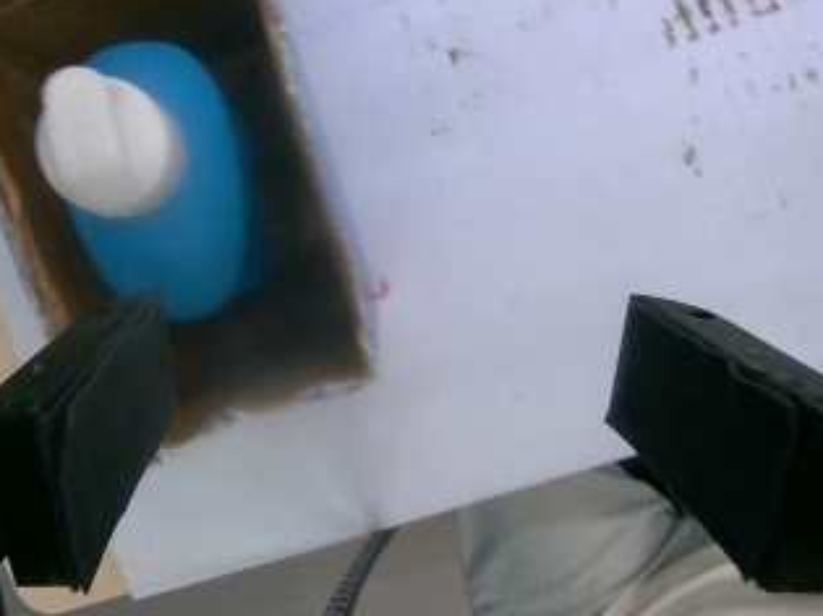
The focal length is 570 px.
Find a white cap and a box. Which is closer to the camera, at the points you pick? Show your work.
White cap: at (111, 155), depth ≈ 13.2 cm
Box: at (280, 348), depth ≈ 18.6 cm
Depths: 13.2 < 18.6
Closer: white cap
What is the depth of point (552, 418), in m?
0.341
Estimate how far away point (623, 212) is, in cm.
32.1
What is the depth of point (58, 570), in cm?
7.0
